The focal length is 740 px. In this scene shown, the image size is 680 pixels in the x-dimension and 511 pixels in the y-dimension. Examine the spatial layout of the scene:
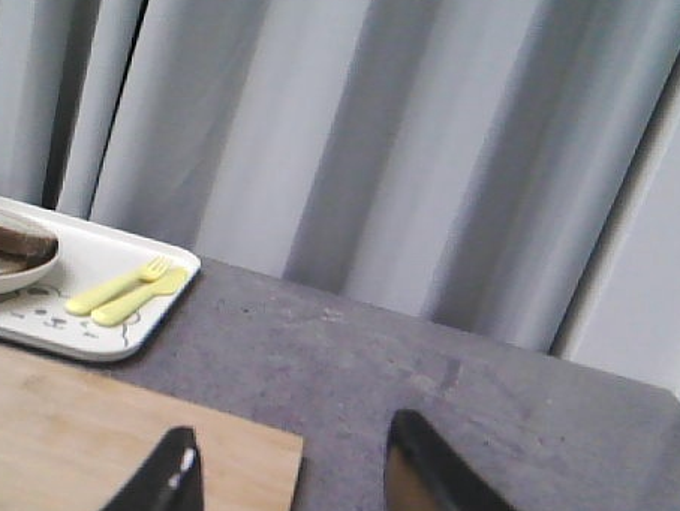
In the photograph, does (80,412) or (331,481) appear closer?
(80,412)

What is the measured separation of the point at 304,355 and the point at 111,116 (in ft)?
1.14

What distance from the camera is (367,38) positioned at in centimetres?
73.8

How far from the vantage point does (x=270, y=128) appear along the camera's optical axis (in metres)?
0.78

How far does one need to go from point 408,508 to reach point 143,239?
0.69 metres

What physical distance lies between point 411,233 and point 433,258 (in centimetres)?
3.6

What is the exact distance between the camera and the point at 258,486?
1.361 feet

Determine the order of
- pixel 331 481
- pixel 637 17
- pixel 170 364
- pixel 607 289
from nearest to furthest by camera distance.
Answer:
pixel 331 481
pixel 170 364
pixel 637 17
pixel 607 289

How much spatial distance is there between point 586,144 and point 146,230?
1.567 ft

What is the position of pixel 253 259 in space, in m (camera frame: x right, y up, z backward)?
(-0.097, -0.005, -0.823)

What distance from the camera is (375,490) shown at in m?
0.47

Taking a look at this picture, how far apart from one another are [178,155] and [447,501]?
757 millimetres

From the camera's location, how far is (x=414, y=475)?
0.09 m

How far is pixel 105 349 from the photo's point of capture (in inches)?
20.30

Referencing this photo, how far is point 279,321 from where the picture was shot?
0.69 metres

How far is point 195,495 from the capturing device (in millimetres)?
96

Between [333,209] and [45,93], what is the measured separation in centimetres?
33.0

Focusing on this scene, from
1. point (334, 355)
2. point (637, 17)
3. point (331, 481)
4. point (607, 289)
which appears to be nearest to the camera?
point (331, 481)

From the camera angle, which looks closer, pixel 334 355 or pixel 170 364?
pixel 170 364

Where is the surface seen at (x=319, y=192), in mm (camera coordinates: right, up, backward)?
(-22, 67, -789)

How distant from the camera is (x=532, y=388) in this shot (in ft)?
2.33

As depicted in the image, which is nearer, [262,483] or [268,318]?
[262,483]

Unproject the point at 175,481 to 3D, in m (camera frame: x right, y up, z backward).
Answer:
(-0.020, -0.028, -0.091)
